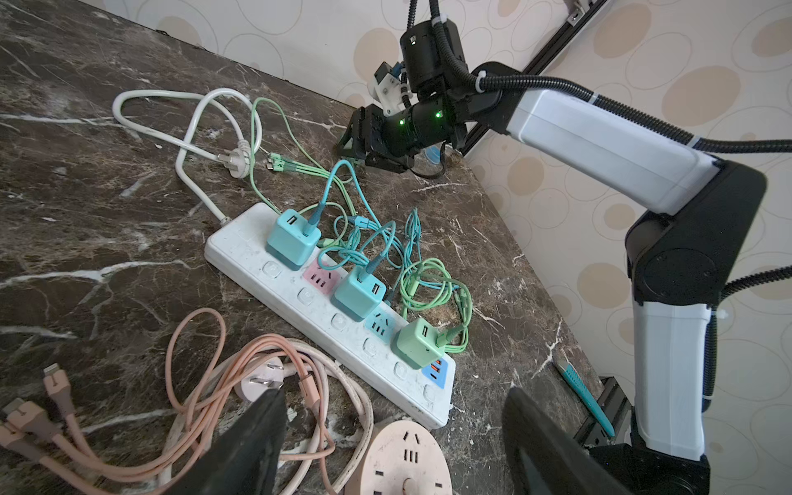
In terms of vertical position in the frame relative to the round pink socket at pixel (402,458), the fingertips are further up.
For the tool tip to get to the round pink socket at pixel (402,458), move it 11 mm to the right, 187 mm down and 84 mm forward.
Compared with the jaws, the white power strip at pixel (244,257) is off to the left.
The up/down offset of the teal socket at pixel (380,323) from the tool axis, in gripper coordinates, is 126 mm down.
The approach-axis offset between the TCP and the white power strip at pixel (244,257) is 174 mm.
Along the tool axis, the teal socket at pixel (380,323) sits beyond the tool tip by 185 mm.
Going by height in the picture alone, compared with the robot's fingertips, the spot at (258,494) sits lower.
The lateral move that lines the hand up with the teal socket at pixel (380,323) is 11 mm to the left.
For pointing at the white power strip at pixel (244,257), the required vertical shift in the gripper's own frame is down.
